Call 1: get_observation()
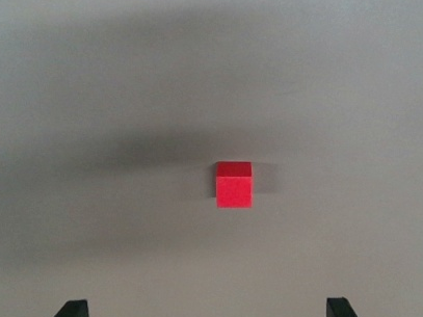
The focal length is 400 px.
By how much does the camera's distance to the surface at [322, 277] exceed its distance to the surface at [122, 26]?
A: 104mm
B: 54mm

A: 104mm

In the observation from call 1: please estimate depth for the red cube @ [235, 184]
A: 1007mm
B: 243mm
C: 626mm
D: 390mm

D: 390mm

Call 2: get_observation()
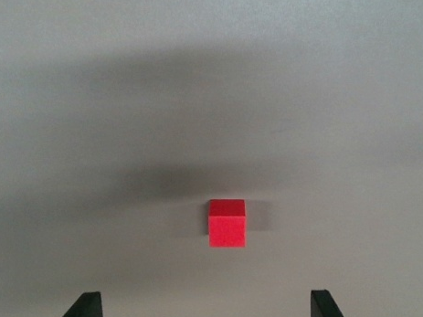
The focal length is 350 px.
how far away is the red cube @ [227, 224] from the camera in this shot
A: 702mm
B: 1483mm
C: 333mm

C: 333mm

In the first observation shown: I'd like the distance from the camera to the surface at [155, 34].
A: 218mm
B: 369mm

B: 369mm

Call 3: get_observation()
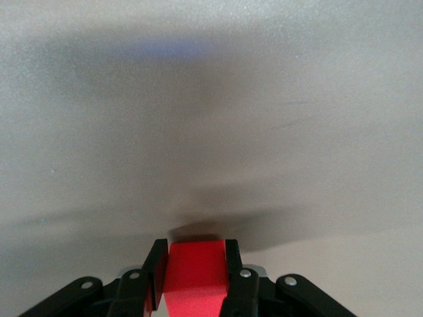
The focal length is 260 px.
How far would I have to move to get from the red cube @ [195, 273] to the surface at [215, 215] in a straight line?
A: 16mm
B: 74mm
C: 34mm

C: 34mm

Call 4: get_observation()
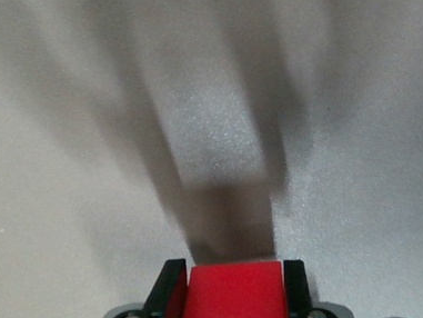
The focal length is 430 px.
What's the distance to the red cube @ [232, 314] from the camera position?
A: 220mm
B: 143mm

B: 143mm

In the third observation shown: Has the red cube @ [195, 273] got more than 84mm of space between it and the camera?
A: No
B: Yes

B: Yes

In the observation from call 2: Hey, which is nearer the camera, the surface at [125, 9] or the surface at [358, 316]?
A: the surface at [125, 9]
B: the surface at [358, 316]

A: the surface at [125, 9]

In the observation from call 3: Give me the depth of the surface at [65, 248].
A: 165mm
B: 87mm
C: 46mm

A: 165mm

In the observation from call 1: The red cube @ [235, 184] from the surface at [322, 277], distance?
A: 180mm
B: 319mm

A: 180mm

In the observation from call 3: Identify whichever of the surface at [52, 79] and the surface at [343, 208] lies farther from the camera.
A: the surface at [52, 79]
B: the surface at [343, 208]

B: the surface at [343, 208]

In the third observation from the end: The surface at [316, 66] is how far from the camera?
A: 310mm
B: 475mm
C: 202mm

A: 310mm

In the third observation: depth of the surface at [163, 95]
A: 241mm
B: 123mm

B: 123mm

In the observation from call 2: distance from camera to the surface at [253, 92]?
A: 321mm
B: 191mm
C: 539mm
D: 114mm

A: 321mm

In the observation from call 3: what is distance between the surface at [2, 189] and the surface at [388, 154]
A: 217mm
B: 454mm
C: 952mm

A: 217mm

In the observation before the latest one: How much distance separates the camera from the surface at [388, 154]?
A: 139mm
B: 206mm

A: 139mm

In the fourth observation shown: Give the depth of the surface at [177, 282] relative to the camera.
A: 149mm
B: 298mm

A: 149mm

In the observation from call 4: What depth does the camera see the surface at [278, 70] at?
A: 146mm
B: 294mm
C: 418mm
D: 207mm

A: 146mm

